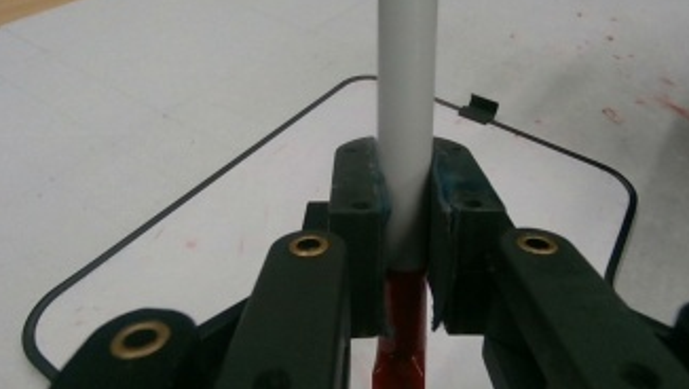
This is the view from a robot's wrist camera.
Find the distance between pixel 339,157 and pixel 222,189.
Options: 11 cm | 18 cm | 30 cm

11 cm

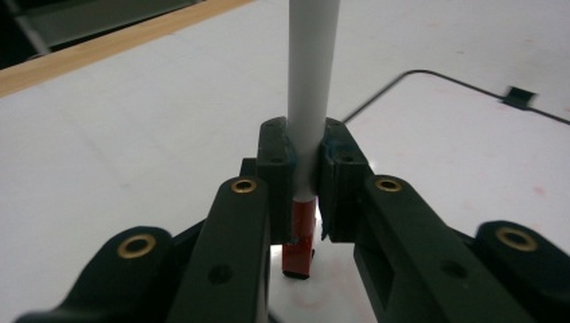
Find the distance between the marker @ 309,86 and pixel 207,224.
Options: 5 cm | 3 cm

5 cm

